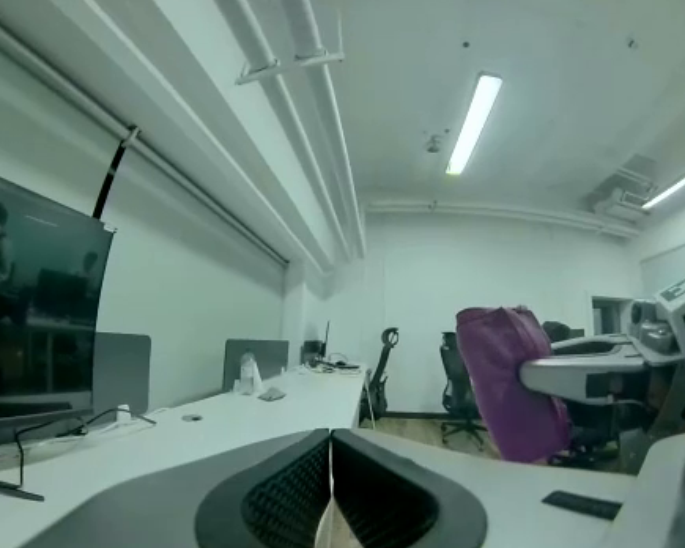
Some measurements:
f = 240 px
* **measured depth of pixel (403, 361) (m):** 2.7
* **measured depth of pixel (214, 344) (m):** 1.2
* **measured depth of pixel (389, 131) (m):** 2.3
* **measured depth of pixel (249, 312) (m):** 1.6
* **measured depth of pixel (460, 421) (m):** 2.2
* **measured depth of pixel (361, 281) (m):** 3.1
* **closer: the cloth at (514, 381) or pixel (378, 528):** pixel (378, 528)
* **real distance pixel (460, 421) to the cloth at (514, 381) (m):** 2.8
